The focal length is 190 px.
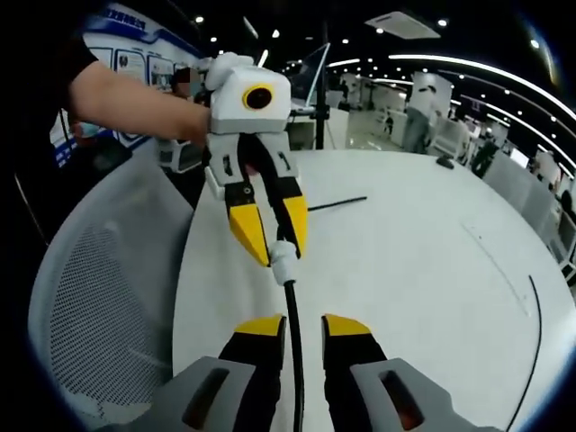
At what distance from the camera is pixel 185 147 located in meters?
1.324

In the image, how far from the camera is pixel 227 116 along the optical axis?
0.467ft

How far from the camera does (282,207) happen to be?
0.515 feet

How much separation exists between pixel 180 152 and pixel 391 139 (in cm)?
392.7

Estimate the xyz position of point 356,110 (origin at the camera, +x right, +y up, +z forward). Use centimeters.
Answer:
(182.8, 335.5, 471.9)

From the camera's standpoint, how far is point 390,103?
410.6 cm

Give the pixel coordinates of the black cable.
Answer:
(292,314)

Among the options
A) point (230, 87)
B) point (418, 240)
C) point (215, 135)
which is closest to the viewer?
point (230, 87)

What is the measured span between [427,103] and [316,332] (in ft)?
12.669

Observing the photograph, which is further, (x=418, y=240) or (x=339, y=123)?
(x=339, y=123)

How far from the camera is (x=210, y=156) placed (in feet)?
0.497

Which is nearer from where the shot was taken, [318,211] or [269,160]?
[269,160]

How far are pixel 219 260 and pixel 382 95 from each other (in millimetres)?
5996

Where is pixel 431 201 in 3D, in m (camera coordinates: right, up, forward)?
(0.350, 0.057, 0.396)

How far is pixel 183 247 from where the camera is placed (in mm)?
297

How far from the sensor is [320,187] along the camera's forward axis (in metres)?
0.422

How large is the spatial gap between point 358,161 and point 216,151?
0.506 m

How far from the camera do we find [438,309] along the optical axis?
185mm
